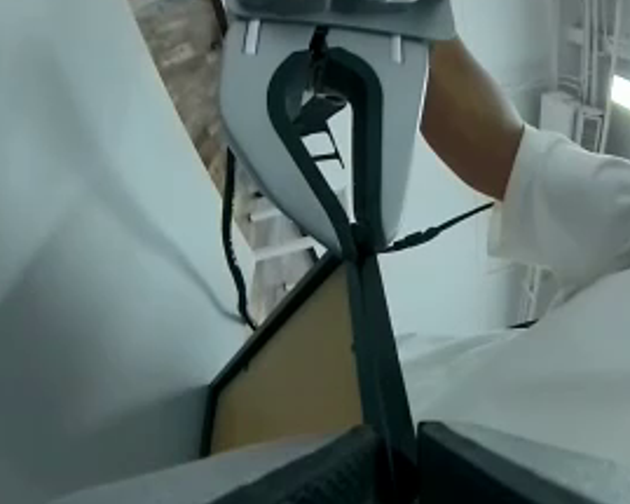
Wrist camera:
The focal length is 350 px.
Input: Give me the depth of the surface at (160, 113). I need it in inches.
Output: 15.1 in
Input: Order the surface at (586, 132) and the surface at (127, 151) by distance to the camera: which is closest?
Output: the surface at (127, 151)
Input: How far does the camera sit from the surface at (525, 64)? I need it in inches.
Output: 119.0 in
Input: Farther one, the surface at (106, 125) or the surface at (113, 451)?
Output: the surface at (106, 125)
Input: How much is the distance from the surface at (141, 327) to the surface at (113, 451)? I need it in inches.
Output: 3.9 in
